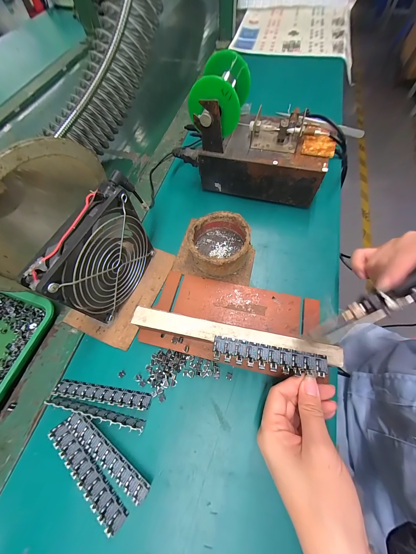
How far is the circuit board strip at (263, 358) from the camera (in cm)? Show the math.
Endpoints: (212, 348), (328, 369)
Actual span ~ 11.5 cm
Apparent span = sqrt((328 - 212)**2 + (369 - 348)**2) = 118 px
Focal length ~ 210 px
Distance = focal length * actual span / apparent span = 210 * 11.5 / 118 = 20.5 cm
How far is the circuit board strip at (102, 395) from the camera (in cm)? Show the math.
Endpoints: (55, 387), (151, 402)
Actual span ~ 10.7 cm
Apparent span = sqrt((151 - 55)**2 + (402 - 387)**2) = 97 px
Distance = focal length * actual span / apparent span = 210 * 10.7 / 97 = 23.2 cm
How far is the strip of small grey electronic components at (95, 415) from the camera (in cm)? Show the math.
Endpoints: (47, 399), (144, 428)
Actual span ~ 10.7 cm
Apparent span = sqrt((144 - 47)**2 + (428 - 399)**2) = 101 px
Distance = focal length * actual span / apparent span = 210 * 10.7 / 101 = 22.2 cm
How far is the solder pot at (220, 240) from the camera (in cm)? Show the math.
Endpoints: (219, 211), (219, 277)
Actual span ~ 9.2 cm
Apparent span = 277 - 211 = 66 px
Distance = focal length * actual span / apparent span = 210 * 9.2 / 66 = 29.3 cm
